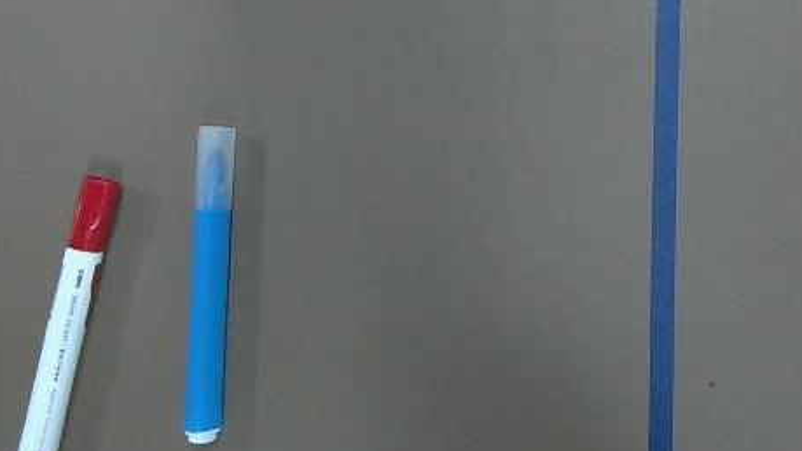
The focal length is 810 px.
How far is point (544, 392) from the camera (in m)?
0.339
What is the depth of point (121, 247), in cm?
35.3
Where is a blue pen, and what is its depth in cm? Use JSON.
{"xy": [215, 138], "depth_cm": 34.3}
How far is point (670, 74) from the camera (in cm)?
34.1
